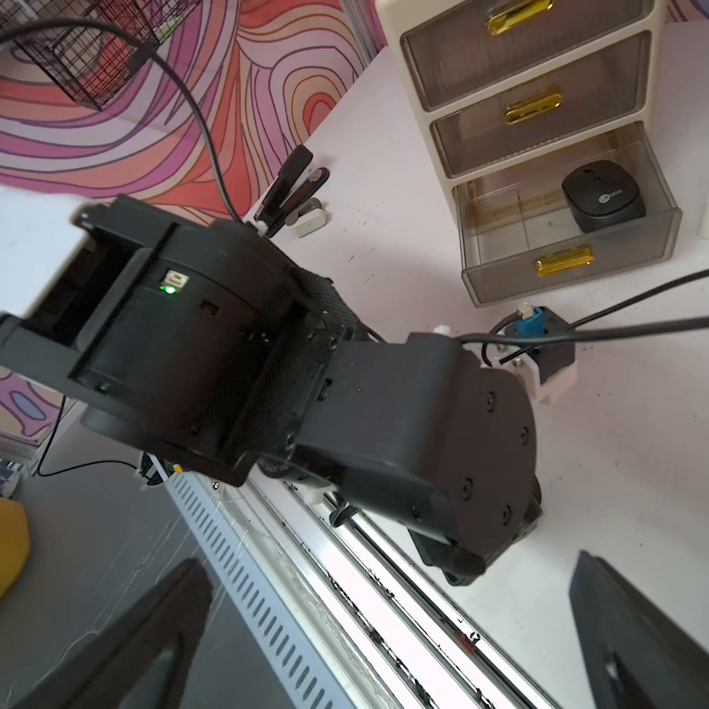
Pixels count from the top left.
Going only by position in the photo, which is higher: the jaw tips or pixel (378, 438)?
In the photo, pixel (378, 438) appears higher than the jaw tips.
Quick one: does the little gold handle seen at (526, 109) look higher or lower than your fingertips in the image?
In the image, the little gold handle seen at (526, 109) appears higher than the fingertips.
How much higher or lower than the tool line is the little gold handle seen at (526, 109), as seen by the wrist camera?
That's 114 mm up, gripper frame.
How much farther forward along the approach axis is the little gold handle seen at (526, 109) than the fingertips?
Around 380 mm forward.
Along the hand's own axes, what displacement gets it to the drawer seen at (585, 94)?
Move the gripper 176 mm to the right, 125 mm up and 379 mm forward.
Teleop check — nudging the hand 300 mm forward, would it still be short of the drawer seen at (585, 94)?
Yes.
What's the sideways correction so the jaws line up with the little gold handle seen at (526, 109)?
That's 122 mm to the right.
